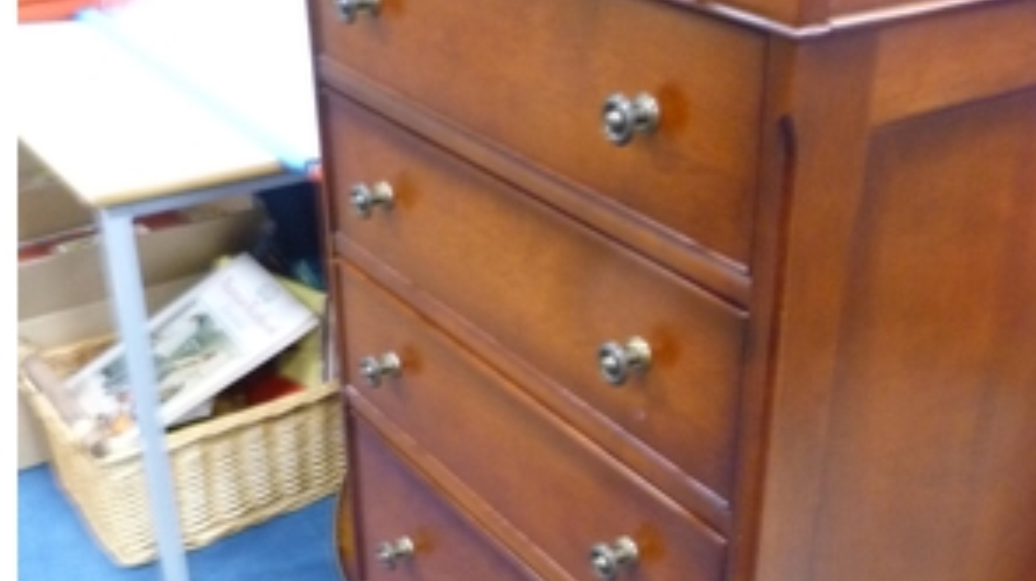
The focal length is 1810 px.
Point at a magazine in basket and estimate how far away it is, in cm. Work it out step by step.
Location: (187, 355)
Edge pixels: (71, 428), (292, 292)
Span in pixels = √((292 - 71)² + (428 - 292)²) = 259 px
Real span ≈ 33.9 cm
Depth = focal length · real span / span in pixels = 1810 · 33.9 / 259 = 236.9 cm
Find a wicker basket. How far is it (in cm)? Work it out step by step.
Location: (201, 467)
Edge pixels: (54, 470), (344, 460)
Span in pixels = √((344 - 54)² + (470 - 460)²) = 290 px
Real span ≈ 38.1 cm
Depth = focal length · real span / span in pixels = 1810 · 38.1 / 290 = 237.8 cm
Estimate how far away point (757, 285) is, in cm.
128.0
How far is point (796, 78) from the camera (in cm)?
121.8
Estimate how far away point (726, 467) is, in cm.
134.9
